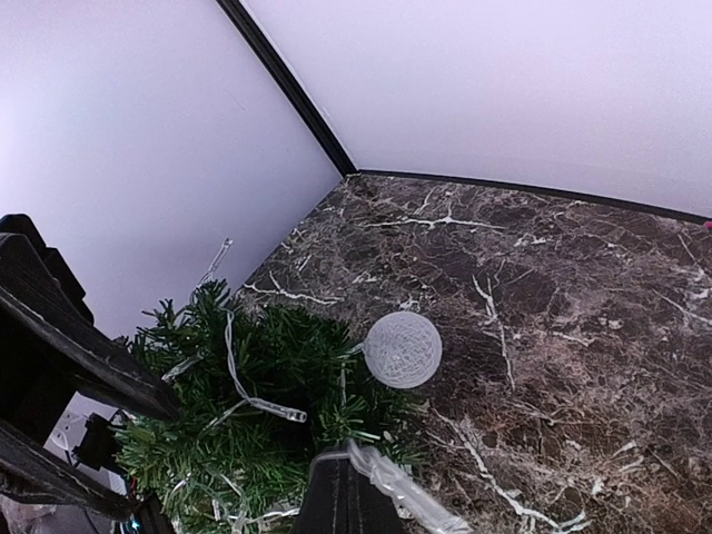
Prompt: The spot at (541,250) is how far from the camera?
Response: 0.435 meters

Prompt: The spot at (334,503) is how far from the camera?
Response: 0.066 meters

Prompt: The spot at (398,125) is how far from the camera?
Response: 0.671 meters

Prompt: The spot at (352,254) is how far from the camera?
Response: 0.647 meters

Prompt: The spot at (572,124) is how far from the camera?
Response: 0.408 meters

